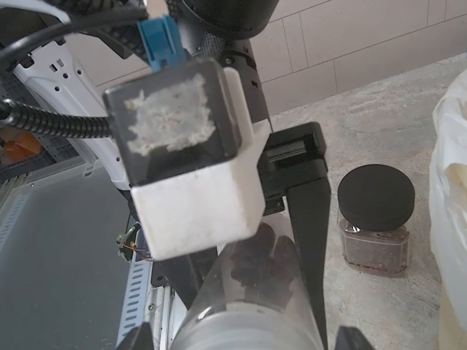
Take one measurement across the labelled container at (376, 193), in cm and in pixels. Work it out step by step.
Actual size ≈ 13.3 cm
Edges: (376, 164), (376, 273)
Apparent size = 273 − 164 = 109 px
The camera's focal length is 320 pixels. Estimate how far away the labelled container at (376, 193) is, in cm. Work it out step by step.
Depth = focal length × actual size ÷ apparent size = 320 × 13.3 ÷ 109 = 39.0 cm
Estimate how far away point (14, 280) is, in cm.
62.3
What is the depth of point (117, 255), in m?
0.591
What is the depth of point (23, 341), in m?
0.522
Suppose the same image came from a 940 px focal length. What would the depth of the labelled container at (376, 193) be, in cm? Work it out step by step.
Depth = focal length × actual size ÷ apparent size = 940 × 13.3 ÷ 109 = 114.7 cm
